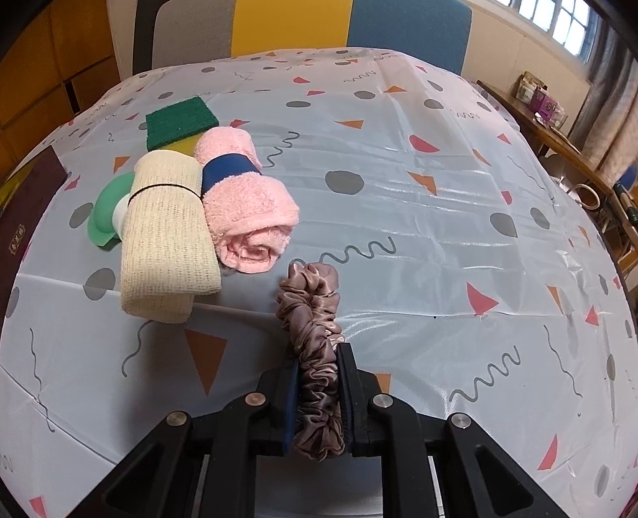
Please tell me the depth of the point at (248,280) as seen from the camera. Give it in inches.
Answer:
5.5 inches
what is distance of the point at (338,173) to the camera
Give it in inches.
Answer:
8.0 inches
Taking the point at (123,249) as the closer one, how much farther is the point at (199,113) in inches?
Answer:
4.4 inches
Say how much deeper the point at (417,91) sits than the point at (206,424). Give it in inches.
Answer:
9.2 inches
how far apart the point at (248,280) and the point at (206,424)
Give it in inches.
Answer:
3.4 inches
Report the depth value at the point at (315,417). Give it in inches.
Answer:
3.5 inches
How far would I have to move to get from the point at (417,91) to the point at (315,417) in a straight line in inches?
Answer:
15.8 inches
